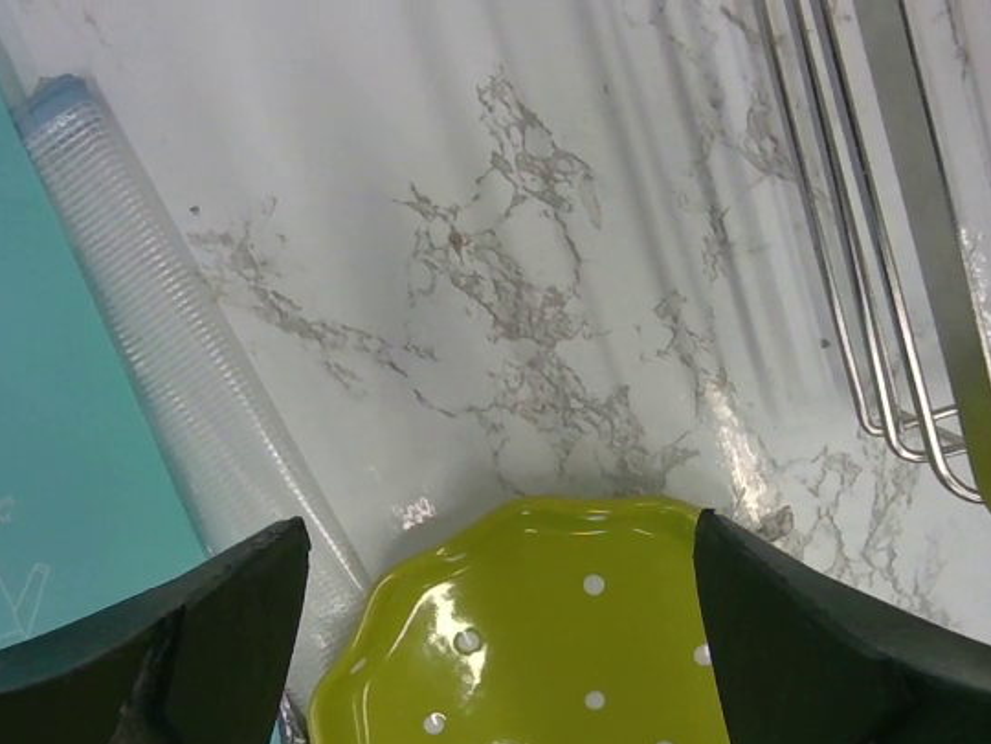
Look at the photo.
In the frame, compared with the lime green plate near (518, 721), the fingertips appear higher.
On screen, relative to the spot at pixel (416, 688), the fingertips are higher.
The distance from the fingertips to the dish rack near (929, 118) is 11.8 cm.
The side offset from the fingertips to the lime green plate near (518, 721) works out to 0.6 cm right.
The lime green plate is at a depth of 26.3 cm.
